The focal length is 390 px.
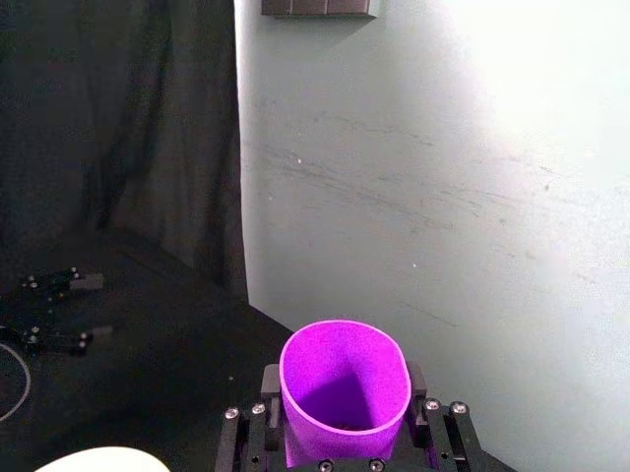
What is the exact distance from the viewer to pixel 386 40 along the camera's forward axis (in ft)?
2.30

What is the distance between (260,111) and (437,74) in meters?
0.45

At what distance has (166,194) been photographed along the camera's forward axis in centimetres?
95.1

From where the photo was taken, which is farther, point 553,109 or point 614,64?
point 553,109

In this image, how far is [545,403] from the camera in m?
0.68

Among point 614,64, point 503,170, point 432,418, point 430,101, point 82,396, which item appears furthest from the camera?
point 430,101

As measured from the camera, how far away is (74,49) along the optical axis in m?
0.72

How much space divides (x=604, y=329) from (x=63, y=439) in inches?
29.23

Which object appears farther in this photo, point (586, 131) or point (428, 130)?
point (428, 130)

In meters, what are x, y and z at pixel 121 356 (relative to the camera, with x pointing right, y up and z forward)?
(-0.259, -0.162, 0.518)

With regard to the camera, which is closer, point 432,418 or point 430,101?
point 432,418

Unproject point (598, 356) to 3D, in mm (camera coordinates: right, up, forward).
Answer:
(451, -191, 608)

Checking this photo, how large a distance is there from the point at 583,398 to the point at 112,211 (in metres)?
1.01

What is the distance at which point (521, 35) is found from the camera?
0.57 metres

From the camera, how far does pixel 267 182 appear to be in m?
0.99

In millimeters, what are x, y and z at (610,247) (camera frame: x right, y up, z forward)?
(434, -16, 562)

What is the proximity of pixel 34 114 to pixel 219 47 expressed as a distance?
0.39m

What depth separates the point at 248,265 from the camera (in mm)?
1127

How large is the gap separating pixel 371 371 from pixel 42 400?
1.521ft

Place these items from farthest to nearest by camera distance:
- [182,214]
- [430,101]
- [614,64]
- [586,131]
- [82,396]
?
[182,214] → [430,101] → [586,131] → [614,64] → [82,396]

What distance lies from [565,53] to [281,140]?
1.896ft

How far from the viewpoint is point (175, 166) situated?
36.90 inches

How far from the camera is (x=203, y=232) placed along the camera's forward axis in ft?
3.26
